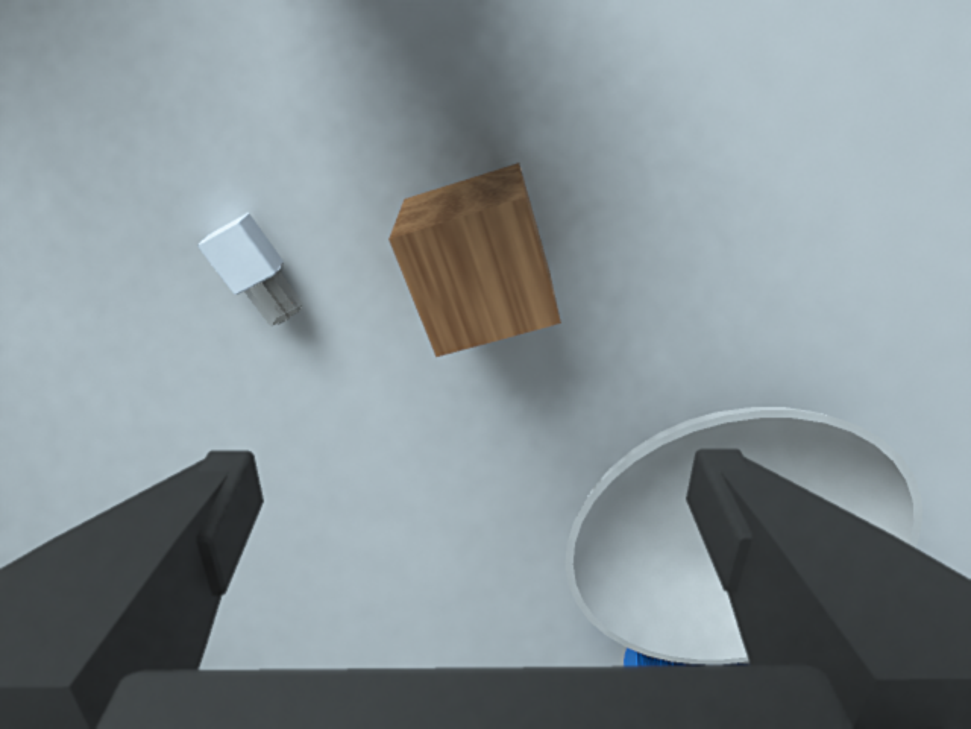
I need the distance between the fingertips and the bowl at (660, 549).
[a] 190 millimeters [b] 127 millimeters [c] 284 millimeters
a

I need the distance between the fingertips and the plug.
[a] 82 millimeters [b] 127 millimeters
b

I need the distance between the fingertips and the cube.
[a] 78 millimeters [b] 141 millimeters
a

